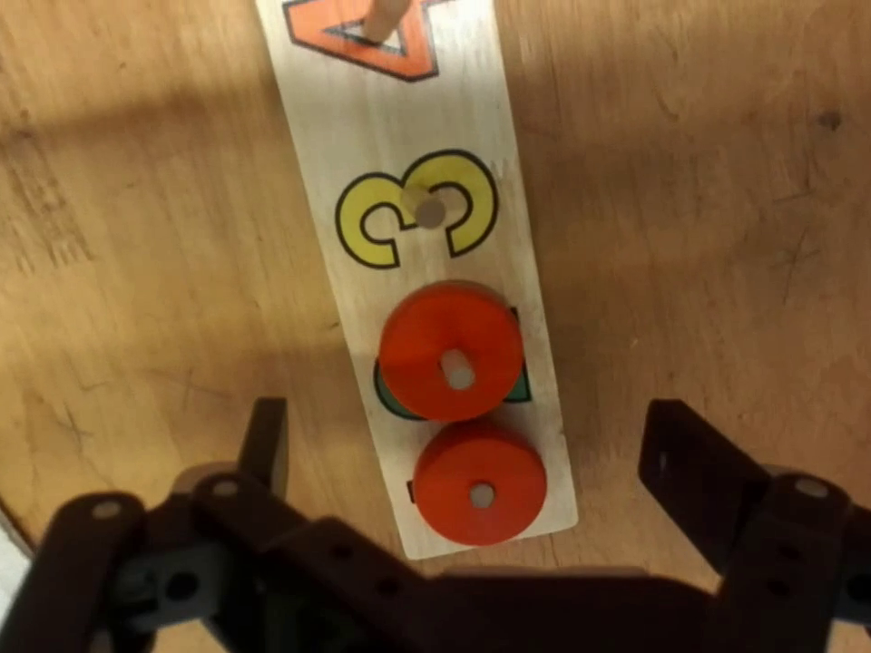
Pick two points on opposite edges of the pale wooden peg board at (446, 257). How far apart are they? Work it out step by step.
Actual span ≈ 5.6 cm
Endpoints: (330, 281), (530, 241)
Apparent span = √((530 − 330)² + (281 − 241)²) = 204 px
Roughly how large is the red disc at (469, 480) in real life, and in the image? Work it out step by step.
Actual span ≈ 3.7 cm
Endpoints: (419, 459), (539, 510)
Apparent span = √((539 − 419)² + (510 − 459)²) = 130 px
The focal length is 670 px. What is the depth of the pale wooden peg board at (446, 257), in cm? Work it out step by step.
Distance from the camera = focal length × actual span ÷ apparent span = 670 × 5.6 ÷ 204 = 18.4 cm
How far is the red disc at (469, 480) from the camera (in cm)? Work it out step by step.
Distance from the camera = focal length × actual span ÷ apparent span = 670 × 3.7 ÷ 130 = 19.1 cm
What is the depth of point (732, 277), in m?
0.186
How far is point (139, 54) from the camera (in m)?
0.169
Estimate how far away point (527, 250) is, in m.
0.183
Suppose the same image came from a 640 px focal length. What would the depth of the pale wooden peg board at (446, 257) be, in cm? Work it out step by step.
Distance from the camera = focal length × actual span ÷ apparent span = 640 × 5.6 ÷ 204 = 17.6 cm
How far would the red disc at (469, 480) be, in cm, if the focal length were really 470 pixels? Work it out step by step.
Distance from the camera = focal length × actual span ÷ apparent span = 470 × 3.7 ÷ 130 = 13.4 cm
